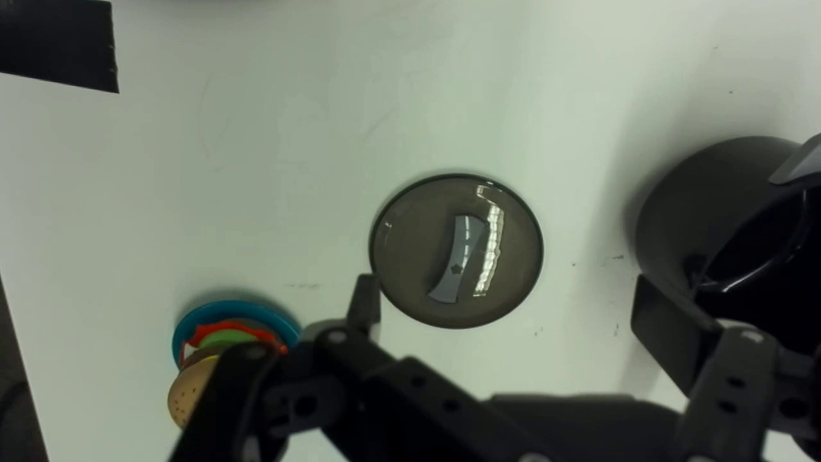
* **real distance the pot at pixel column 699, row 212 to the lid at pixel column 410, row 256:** 16.7 centimeters.
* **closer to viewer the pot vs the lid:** The pot.
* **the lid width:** 11.4 centimeters.
